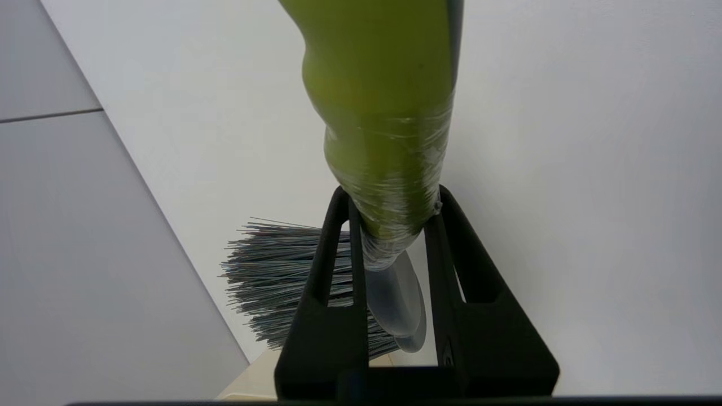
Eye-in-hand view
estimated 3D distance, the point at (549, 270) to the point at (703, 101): 13.1 centimetres
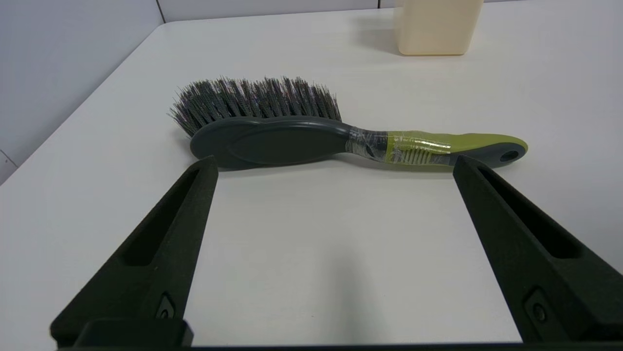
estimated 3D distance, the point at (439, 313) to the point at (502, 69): 33.2 centimetres
